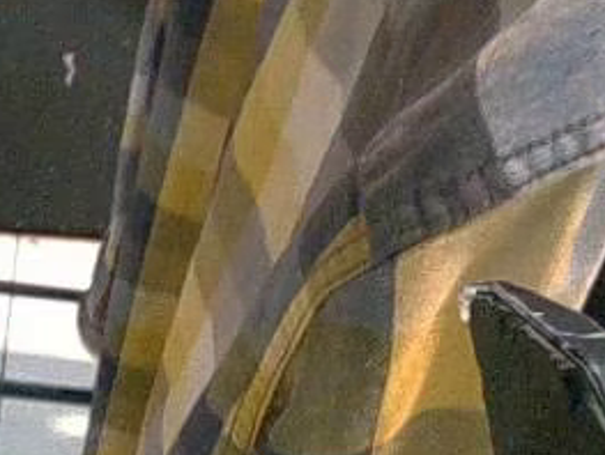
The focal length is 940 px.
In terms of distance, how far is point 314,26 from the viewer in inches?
10.35

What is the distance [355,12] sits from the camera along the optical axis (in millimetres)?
237

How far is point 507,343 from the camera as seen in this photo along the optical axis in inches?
4.13

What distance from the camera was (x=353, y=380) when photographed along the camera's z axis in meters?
0.201

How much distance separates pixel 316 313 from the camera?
7.82 inches

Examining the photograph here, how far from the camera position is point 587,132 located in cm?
14.8

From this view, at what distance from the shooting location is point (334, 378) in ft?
0.666
